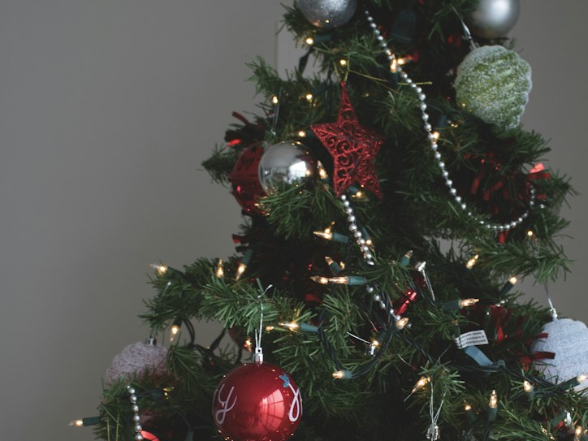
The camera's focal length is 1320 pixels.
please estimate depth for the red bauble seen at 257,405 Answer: Maybe 1105 millimeters.
